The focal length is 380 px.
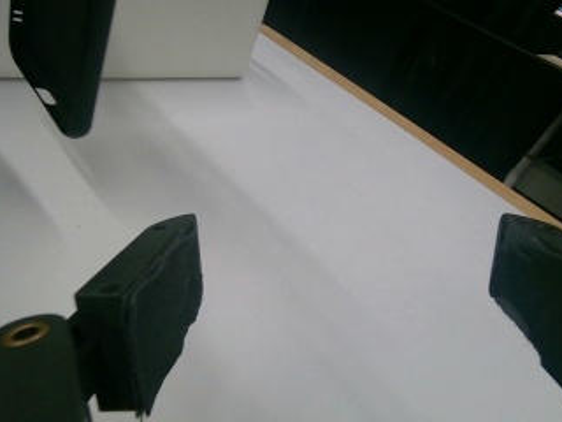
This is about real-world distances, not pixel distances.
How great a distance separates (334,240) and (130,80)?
24.4cm

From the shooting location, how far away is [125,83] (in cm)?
35.5

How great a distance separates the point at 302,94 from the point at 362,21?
121.1 cm

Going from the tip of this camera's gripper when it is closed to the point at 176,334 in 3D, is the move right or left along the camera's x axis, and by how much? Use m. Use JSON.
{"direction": "left", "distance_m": 0.040}

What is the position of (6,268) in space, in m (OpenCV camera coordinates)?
(-0.129, 0.027, 0.190)

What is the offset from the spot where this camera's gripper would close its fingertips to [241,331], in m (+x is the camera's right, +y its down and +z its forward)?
(-0.038, 0.055, 0.087)

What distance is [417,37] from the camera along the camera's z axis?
1439mm

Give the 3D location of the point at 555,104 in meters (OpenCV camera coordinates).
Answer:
(1.088, -0.422, 1.418)

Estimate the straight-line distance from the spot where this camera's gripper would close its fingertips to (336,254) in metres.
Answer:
0.155

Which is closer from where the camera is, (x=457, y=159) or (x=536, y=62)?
(x=457, y=159)

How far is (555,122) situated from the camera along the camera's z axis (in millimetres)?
1398

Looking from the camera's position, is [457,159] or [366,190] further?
[457,159]

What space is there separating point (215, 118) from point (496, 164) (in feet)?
6.008

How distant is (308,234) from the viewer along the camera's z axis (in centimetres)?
27.0

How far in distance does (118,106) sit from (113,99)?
0.011 meters

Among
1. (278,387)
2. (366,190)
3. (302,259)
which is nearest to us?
(278,387)

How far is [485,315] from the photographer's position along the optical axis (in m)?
0.258

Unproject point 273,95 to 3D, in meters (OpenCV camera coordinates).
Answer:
(-0.008, -0.130, 0.433)

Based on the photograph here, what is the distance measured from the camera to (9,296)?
18.1 centimetres

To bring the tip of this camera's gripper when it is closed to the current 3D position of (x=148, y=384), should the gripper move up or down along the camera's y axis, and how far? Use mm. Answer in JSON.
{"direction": "down", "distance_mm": 24}

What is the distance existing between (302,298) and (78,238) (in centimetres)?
12.8

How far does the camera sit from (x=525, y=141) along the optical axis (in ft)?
5.383

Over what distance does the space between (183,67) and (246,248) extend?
8.96 inches

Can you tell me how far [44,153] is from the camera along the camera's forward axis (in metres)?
0.256

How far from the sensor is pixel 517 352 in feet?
0.786

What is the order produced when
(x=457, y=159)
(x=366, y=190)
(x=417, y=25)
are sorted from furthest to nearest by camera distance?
(x=417, y=25)
(x=457, y=159)
(x=366, y=190)

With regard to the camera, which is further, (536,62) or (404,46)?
(404,46)
